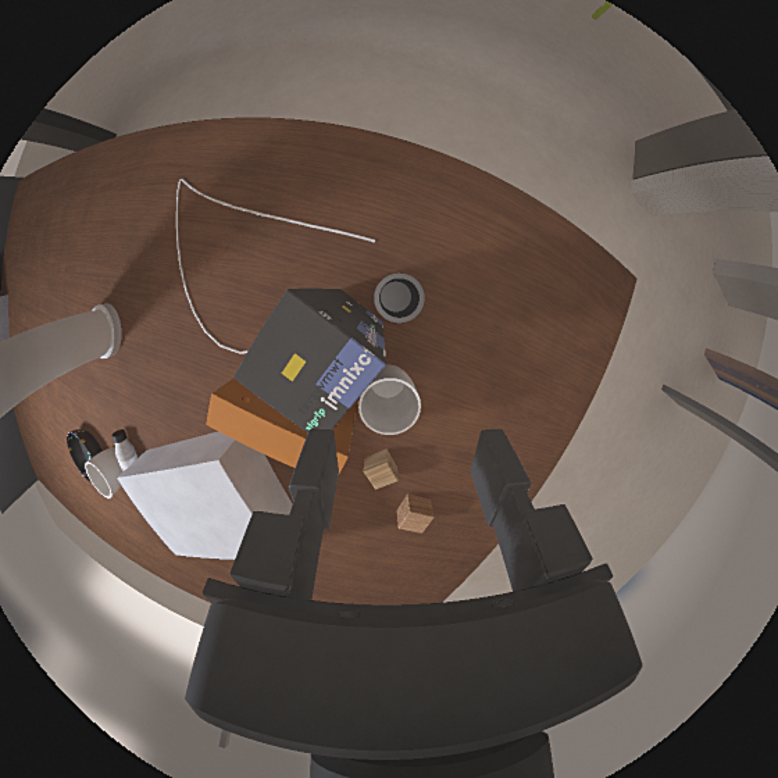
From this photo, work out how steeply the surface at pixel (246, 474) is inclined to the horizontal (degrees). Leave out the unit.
90
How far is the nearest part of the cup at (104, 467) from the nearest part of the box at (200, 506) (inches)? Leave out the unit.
3.4
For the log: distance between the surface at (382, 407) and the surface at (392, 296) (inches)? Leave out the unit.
5.0
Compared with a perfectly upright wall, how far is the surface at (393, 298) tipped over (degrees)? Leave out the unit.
90
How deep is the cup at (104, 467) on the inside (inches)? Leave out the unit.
2.8
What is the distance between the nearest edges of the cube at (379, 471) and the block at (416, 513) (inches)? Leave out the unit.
2.1
